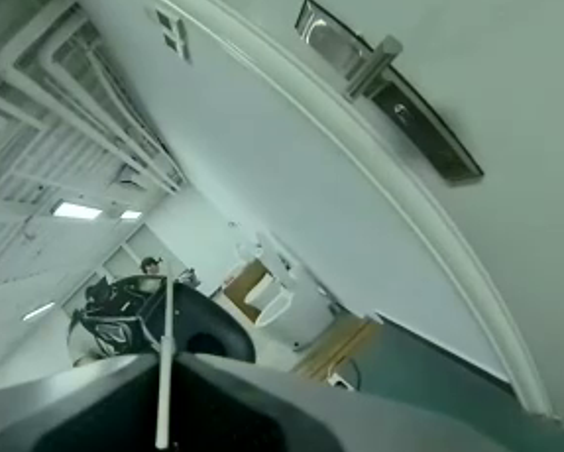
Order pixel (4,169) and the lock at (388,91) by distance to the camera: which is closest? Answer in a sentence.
The lock at (388,91) is nearer the lens.
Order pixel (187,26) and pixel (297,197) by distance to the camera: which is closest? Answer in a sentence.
Pixel (187,26) is nearer the lens.
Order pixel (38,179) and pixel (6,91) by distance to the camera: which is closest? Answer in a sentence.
Pixel (6,91) is nearer the lens.
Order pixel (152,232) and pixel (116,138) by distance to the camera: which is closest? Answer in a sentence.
Pixel (116,138) is nearer the lens.
